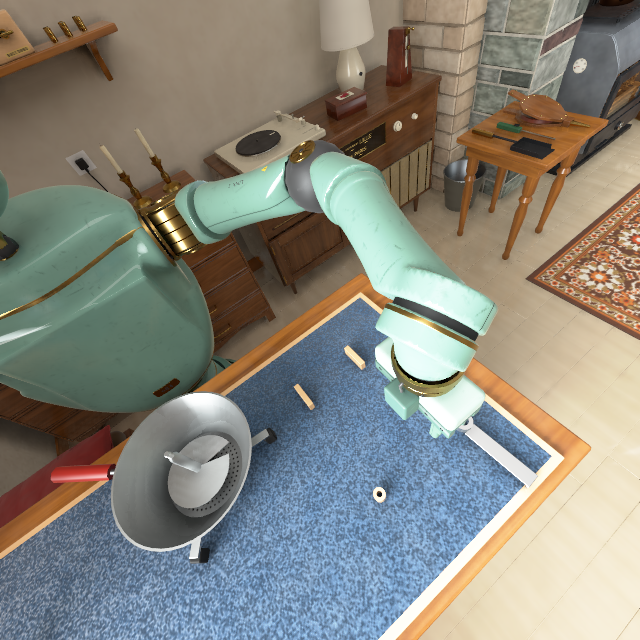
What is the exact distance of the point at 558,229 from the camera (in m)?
1.920

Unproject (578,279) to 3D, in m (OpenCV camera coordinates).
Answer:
(1.364, -0.214, 1.688)

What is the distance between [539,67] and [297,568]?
7.410ft

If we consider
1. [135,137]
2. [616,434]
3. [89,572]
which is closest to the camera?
[89,572]

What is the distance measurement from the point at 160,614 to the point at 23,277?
518 mm

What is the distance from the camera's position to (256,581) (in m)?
0.446

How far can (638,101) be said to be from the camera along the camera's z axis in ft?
6.645

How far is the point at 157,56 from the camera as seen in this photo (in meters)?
1.313

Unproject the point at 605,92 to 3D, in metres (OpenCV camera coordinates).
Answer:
(1.593, -1.270, 1.785)

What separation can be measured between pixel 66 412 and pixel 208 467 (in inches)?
55.53

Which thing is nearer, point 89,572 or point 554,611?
point 89,572

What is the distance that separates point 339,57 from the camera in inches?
63.15

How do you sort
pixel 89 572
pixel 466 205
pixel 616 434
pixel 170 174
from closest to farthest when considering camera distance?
1. pixel 89 572
2. pixel 616 434
3. pixel 170 174
4. pixel 466 205

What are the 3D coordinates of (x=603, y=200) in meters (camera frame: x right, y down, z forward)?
(1.757, -0.741, 1.983)

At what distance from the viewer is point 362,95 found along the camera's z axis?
1525 mm

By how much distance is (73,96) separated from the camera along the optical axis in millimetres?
1240

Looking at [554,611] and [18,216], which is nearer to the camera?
[18,216]

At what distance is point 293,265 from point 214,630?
1.546 m

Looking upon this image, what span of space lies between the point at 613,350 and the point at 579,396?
301mm

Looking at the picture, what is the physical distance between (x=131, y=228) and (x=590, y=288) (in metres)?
2.033

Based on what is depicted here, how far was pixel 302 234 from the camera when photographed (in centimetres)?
170.4

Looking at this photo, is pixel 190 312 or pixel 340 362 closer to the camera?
pixel 340 362

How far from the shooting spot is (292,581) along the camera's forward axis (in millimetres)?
438
